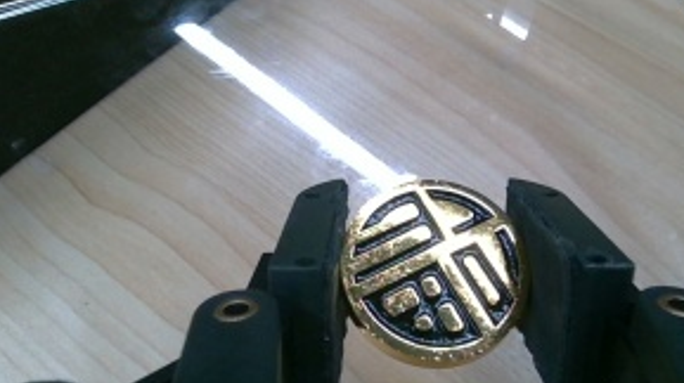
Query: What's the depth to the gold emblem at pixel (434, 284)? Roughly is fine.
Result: Around 0.09 m.
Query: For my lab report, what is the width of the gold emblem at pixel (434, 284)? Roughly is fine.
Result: Around 0.03 m, I'd say.
